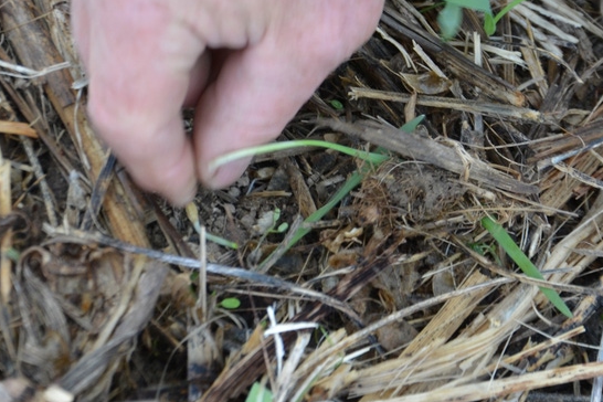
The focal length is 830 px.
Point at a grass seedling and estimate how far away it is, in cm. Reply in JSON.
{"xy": [336, 197], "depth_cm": 24.1}
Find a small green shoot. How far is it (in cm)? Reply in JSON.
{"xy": [293, 146], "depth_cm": 23.3}
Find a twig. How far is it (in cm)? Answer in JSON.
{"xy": [198, 264], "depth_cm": 21.8}
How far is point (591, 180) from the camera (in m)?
0.26
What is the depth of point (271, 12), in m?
0.19
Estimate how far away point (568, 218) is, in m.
0.26
